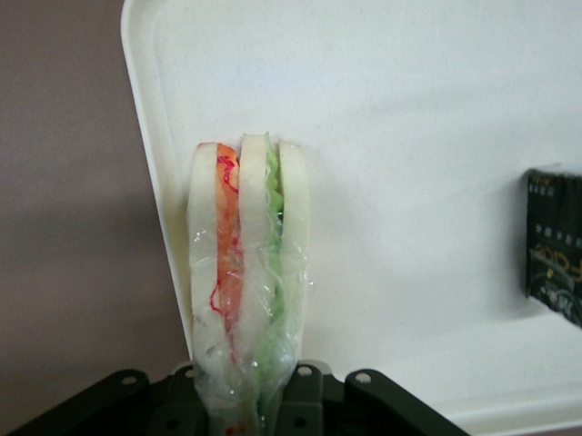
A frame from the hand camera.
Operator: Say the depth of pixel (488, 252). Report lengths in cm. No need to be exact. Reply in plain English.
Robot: Its depth is about 19 cm.
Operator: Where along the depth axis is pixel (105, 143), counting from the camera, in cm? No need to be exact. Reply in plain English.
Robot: Looks like 17 cm.
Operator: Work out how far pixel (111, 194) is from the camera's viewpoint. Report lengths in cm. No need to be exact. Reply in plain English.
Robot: Looks like 18 cm.
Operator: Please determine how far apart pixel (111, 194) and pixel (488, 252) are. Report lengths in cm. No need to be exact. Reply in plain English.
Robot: The distance is about 20 cm.
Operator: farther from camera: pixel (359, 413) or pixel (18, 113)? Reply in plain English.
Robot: Pixel (18, 113) is the farther one.
